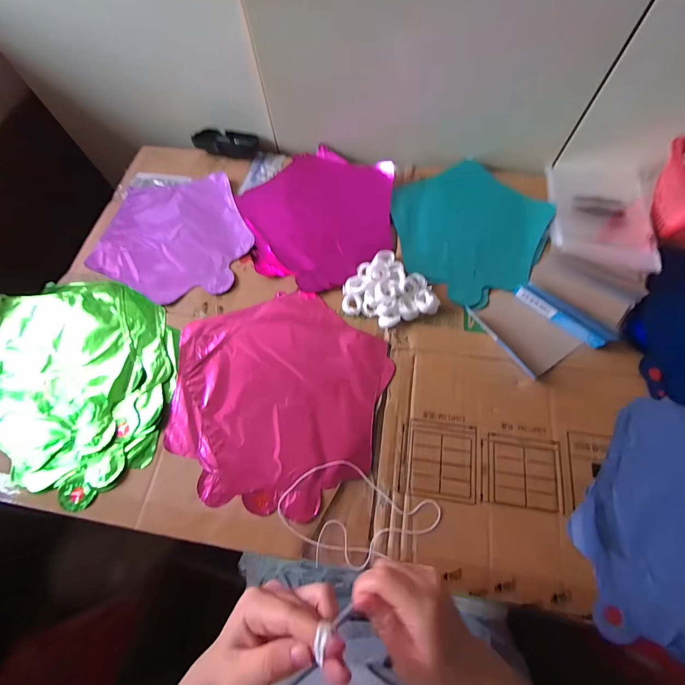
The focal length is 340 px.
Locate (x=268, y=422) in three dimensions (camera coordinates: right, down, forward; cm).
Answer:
(-8.7, 9.4, 39.7)

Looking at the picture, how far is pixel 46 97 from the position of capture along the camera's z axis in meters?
0.669

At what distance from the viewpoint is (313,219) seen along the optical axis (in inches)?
20.34

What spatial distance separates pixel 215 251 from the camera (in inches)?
19.73

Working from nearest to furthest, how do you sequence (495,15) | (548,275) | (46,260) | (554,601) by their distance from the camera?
(554,601) → (548,275) → (495,15) → (46,260)

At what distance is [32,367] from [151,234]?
9.72 inches

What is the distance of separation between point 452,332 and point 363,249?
174mm

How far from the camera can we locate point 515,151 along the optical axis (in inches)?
22.90

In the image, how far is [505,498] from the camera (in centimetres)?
36.3

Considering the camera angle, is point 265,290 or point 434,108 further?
point 434,108

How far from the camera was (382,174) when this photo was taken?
533mm

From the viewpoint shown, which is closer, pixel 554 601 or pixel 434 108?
pixel 554 601

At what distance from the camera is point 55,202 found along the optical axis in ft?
3.124

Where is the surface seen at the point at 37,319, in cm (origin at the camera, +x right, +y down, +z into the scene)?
(-43.0, -3.2, 47.7)

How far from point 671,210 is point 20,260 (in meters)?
1.359

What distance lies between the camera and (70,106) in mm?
711

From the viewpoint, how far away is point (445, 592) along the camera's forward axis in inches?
10.61

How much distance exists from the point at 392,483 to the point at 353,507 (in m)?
0.048

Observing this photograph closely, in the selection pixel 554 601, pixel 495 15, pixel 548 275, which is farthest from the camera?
pixel 495 15

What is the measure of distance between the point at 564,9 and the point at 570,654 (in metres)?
1.143

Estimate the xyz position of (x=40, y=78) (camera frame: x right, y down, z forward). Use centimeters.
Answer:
(-58.2, -50.9, 65.2)

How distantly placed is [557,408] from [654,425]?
4.10 inches

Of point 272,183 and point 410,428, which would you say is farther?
point 272,183
